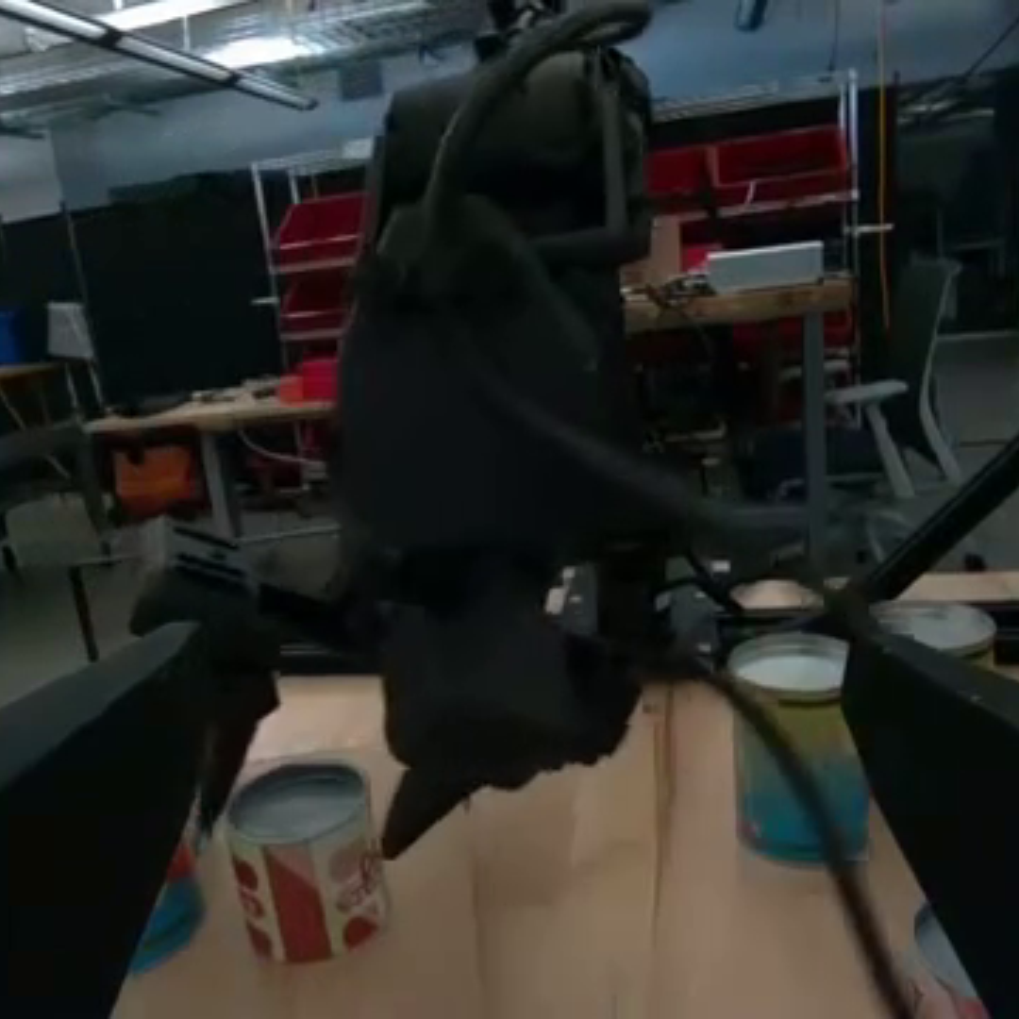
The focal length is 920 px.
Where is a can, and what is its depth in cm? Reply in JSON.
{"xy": [301, 816], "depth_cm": 38.2}
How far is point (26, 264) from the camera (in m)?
4.669
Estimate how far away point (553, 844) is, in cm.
50.4
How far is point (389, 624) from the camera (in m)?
0.274
